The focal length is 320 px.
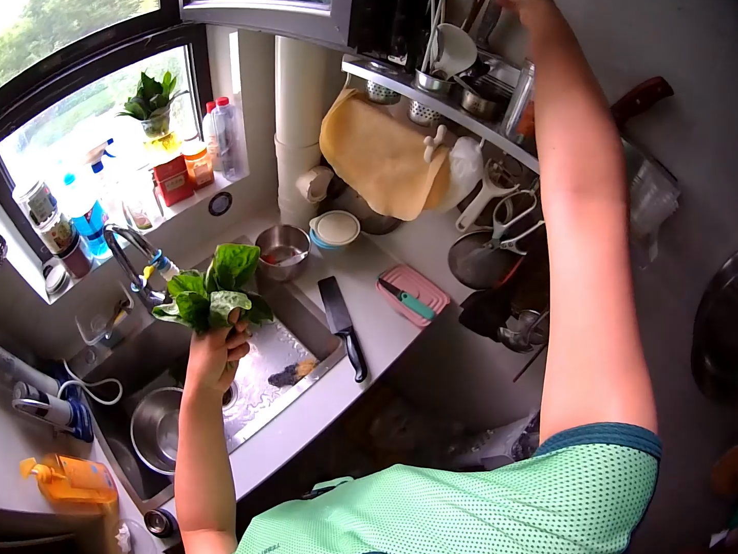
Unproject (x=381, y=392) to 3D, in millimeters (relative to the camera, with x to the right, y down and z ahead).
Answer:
(65, 549, 1436)

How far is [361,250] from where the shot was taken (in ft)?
2.879

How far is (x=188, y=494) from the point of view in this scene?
0.850 ft

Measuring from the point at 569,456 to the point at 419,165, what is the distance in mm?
457

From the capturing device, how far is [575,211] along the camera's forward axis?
0.190 meters

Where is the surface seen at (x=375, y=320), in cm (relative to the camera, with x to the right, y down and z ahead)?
(1.6, 10.7, 76.9)

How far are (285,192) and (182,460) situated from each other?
674 mm

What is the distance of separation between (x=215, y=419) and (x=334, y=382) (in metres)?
0.366

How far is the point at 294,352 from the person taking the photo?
2.931ft

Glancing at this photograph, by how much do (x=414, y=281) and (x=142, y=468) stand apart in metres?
0.937

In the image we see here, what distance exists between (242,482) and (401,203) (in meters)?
0.625

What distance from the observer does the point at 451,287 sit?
85.3 centimetres

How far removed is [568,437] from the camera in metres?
0.149

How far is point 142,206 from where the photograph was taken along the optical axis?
0.573 metres

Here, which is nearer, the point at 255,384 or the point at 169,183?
the point at 169,183

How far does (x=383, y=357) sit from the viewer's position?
28.39 inches

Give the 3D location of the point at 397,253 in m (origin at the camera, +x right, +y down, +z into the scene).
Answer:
(0.080, -0.064, 0.878)

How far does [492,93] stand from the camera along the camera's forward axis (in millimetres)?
439

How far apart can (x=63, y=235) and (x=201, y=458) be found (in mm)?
570
